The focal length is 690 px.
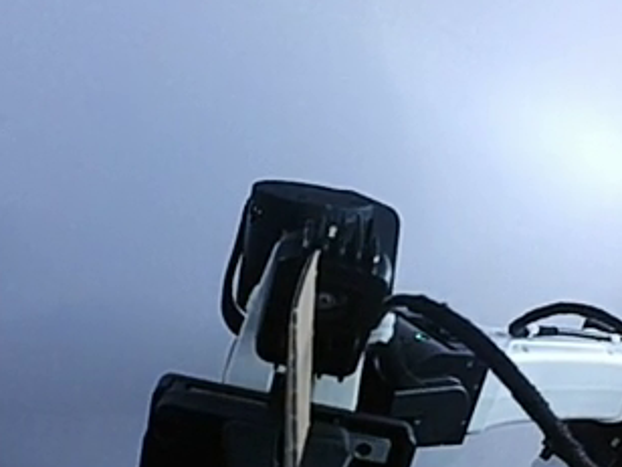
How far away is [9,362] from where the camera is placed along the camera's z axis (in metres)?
0.637

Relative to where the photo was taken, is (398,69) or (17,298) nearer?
(17,298)

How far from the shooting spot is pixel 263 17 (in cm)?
65.9

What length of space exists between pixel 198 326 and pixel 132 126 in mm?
205

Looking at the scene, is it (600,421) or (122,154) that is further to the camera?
(122,154)

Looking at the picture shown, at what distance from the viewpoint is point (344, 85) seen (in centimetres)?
67.6

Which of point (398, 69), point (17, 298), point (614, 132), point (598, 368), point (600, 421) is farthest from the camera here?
point (614, 132)

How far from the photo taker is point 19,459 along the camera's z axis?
642 mm

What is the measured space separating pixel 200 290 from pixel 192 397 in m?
0.427

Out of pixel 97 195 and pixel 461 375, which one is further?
pixel 97 195

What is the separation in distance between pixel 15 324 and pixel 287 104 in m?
0.344

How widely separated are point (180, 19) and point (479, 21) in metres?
0.305

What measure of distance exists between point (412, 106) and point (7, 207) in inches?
16.25

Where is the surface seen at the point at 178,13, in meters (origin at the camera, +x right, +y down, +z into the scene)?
(-0.127, -0.216, 0.646)

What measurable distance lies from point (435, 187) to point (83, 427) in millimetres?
431

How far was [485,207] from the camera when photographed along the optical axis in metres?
0.708

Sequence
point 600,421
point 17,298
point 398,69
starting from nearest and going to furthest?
point 600,421
point 17,298
point 398,69

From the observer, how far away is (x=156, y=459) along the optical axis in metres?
0.249

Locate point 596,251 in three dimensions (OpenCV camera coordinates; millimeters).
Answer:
(320, 16, 733)

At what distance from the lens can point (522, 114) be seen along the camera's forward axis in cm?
70.7

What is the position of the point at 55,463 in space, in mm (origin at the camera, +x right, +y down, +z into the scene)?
(-263, 232, 649)

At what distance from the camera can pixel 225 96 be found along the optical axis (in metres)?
0.658

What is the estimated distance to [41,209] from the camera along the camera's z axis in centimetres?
63.6
